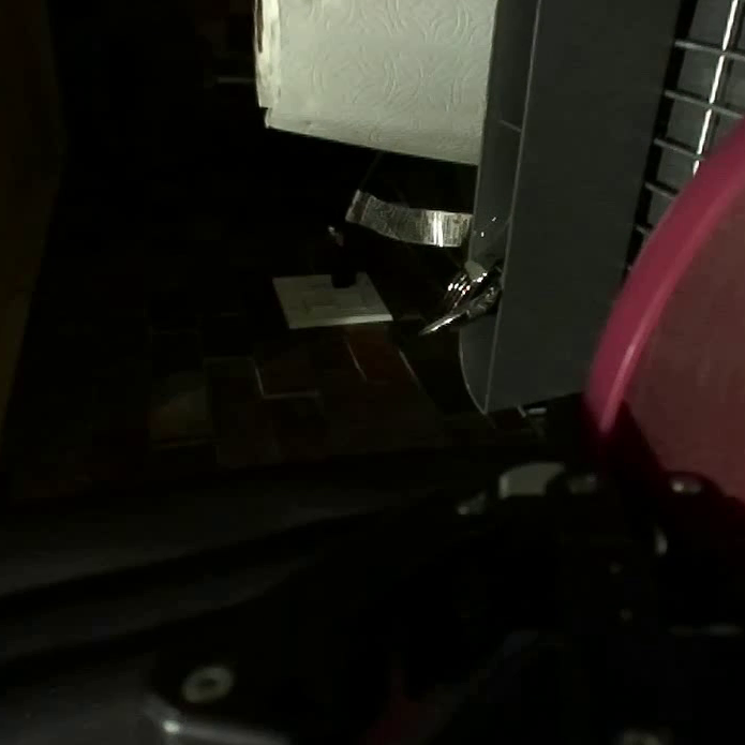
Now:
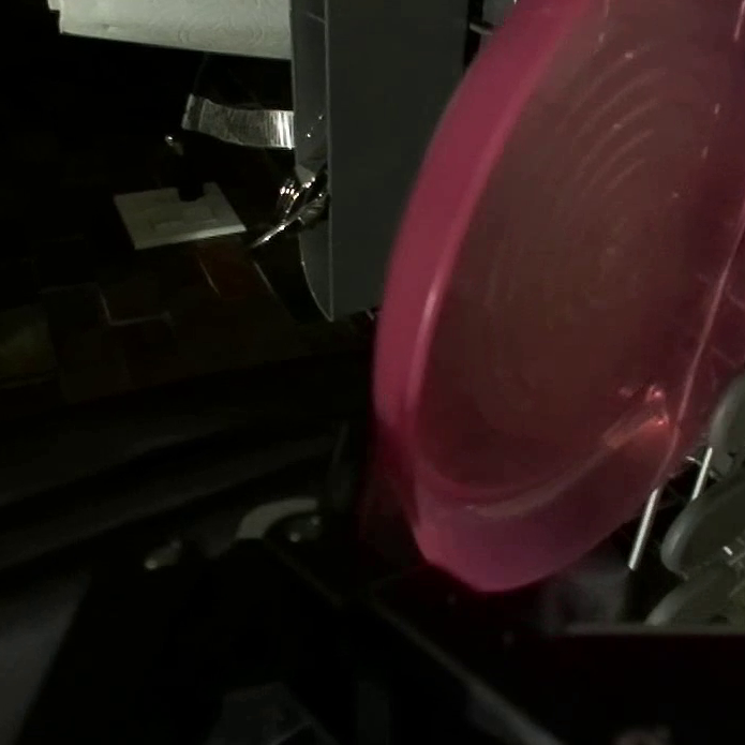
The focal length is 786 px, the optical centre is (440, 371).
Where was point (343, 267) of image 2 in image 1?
[503, 361]
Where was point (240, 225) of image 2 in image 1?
[388, 314]
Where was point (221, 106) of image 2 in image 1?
[384, 203]
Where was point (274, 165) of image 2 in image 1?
[420, 261]
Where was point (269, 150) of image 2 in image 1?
[417, 247]
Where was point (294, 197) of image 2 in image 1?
[463, 291]
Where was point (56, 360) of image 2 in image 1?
[211, 426]
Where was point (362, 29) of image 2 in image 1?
[555, 137]
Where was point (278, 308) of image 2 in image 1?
[421, 397]
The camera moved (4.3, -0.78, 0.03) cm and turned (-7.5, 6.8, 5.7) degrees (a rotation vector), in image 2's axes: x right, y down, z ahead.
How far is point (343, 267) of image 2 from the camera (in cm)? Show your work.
Same point in image 1: (503, 361)
Lens distortion: small
Without the rotation = (503, 361) rotated by (7.5, -6.8, -5.7) degrees = (403, 256)
Shift in x = 403 - 343 = 60 px
Pixels from centre = 403 - 440 = -37 px
Depth = (focal length * move right - pixels from centre * move ahead) / shift = (786 * 4.3 - (-37) * 0.03) / 60 = (3379.8 - (-1.11)) / 60 = 3380.91 / 60 = 56.3 cm
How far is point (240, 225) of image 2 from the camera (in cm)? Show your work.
Same point in image 1: (388, 314)
Lens distortion: small
Without the rotation = (388, 314) rotated by (7.5, -6.8, -5.7) degrees = (280, 218)
Shift in x = 280 - 240 = 40 px
Pixels from centre = 280 - 440 = -160 px
Depth = (focal length * move right - pixels from centre * move ahead) / shift = (786 * 4.3 - (-160) * 0.03) / 40 = (3379.8 - (-4.8)) / 40 = 3384.6 / 40 = 84.6 cm
